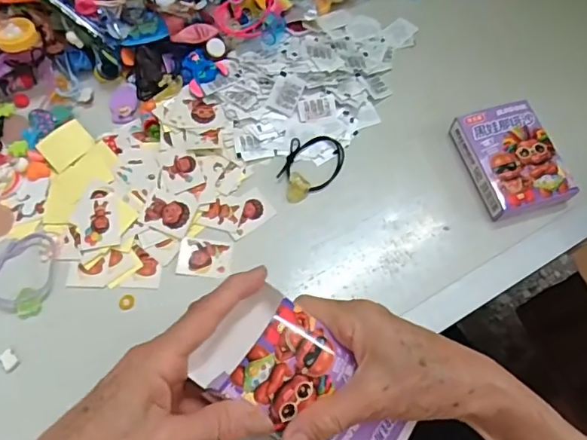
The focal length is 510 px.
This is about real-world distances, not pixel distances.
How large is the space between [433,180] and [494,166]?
48 millimetres

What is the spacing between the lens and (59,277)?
1.274 ft

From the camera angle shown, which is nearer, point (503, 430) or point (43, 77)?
point (503, 430)

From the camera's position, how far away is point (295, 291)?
39.0cm

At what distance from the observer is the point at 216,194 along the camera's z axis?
414 millimetres

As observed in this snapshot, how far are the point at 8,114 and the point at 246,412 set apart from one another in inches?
13.35

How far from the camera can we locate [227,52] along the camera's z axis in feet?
1.501

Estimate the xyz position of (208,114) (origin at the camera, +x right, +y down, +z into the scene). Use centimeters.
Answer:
(-7.3, -9.1, 43.7)

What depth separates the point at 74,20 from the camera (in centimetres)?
42.9

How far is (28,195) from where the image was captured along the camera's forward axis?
41.2cm

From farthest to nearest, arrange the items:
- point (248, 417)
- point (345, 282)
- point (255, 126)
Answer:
point (255, 126)
point (345, 282)
point (248, 417)

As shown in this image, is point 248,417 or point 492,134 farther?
point 492,134

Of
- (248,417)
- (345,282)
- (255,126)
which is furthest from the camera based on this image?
(255,126)

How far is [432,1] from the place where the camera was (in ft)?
1.647

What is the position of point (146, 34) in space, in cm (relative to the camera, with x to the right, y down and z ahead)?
(-13.0, -16.4, 45.0)

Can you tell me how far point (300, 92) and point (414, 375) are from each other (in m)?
0.257

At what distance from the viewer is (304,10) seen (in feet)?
1.526

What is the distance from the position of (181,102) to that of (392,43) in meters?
0.204

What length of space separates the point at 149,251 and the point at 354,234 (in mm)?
162

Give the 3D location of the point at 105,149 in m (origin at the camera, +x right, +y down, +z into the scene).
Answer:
(-0.156, -0.058, 0.422)

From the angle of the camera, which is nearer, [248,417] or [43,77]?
[248,417]

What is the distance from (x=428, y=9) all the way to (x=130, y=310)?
0.393 metres

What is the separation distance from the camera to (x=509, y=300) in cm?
104.0
